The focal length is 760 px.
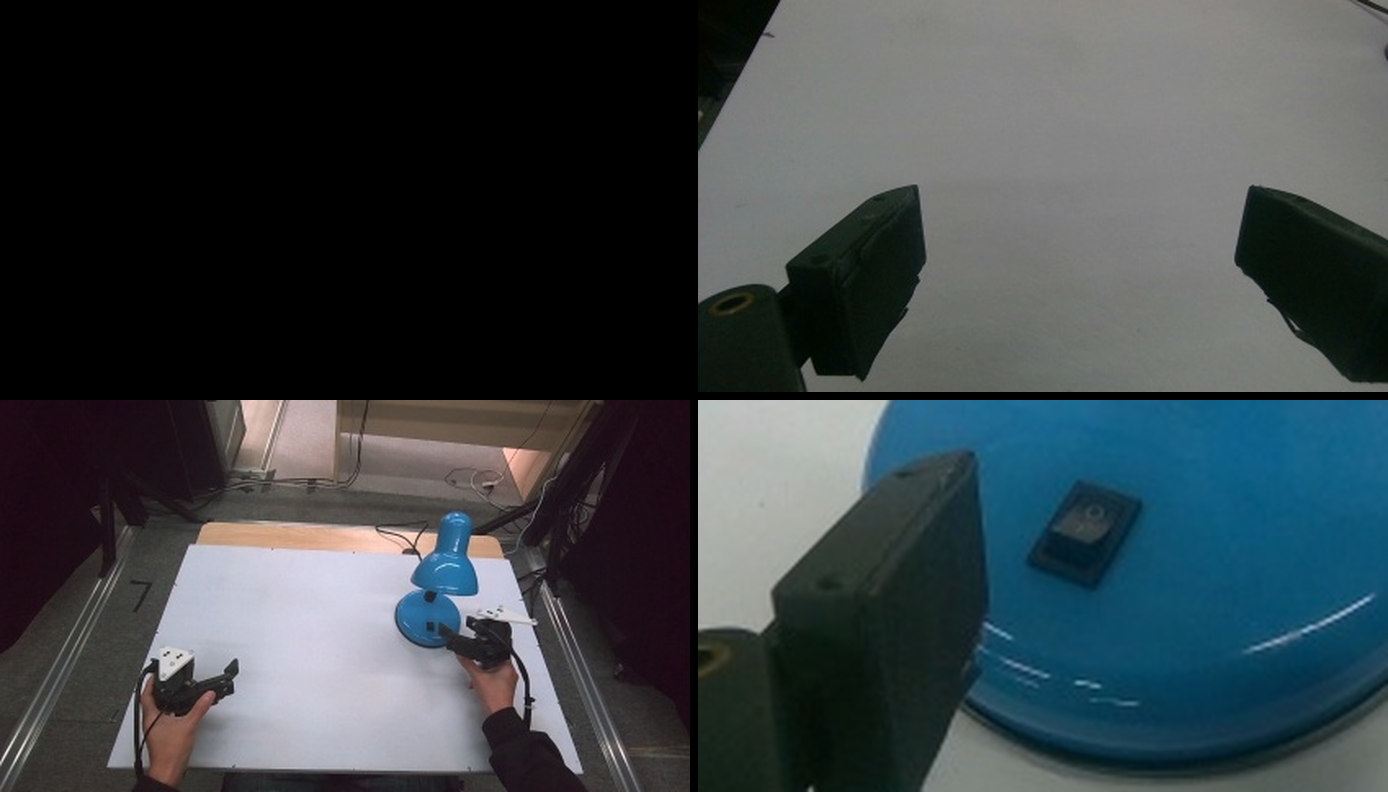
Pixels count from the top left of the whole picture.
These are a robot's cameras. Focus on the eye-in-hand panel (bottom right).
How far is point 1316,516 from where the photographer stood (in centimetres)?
14.0

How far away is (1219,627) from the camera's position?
0.14 m

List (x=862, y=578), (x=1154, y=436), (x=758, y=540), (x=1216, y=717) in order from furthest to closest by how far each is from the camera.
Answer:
(x=758, y=540) → (x=1154, y=436) → (x=1216, y=717) → (x=862, y=578)

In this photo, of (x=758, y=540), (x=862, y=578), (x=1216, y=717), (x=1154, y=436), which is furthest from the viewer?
(x=758, y=540)

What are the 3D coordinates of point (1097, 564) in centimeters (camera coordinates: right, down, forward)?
(1.1, -0.6, 14.4)

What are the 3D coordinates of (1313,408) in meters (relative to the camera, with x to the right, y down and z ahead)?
(0.058, -0.040, 0.152)

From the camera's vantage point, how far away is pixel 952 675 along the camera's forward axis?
0.09m

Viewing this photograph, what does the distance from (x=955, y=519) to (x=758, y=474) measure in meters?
0.14

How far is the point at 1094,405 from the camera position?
0.541ft

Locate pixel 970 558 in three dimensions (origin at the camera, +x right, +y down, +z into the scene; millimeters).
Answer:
(-9, -5, 98)

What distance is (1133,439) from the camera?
6.22 inches

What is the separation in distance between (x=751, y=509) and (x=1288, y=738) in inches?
5.80

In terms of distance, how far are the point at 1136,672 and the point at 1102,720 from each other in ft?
0.04

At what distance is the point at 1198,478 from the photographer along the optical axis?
0.15 meters

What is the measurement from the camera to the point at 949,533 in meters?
0.09

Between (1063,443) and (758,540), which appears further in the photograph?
(758,540)

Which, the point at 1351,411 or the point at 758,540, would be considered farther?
the point at 758,540

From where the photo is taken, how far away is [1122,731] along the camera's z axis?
140 millimetres

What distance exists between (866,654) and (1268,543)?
0.292ft

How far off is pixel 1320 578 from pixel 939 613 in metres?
0.08

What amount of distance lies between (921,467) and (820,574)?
2.7 centimetres

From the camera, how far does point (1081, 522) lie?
148 mm

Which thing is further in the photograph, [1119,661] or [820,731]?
[1119,661]
